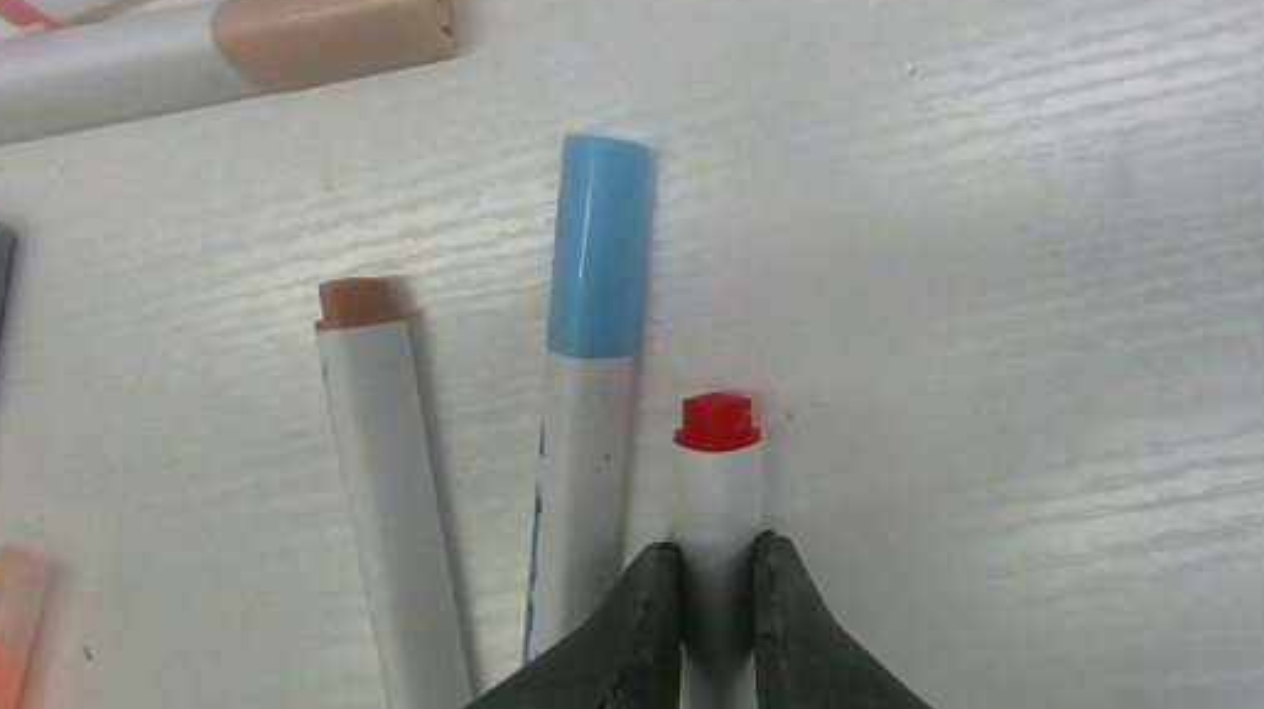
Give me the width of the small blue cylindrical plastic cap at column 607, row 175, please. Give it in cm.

Something like 1.3 cm.

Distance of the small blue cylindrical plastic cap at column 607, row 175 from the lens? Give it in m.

It's 0.130 m away.

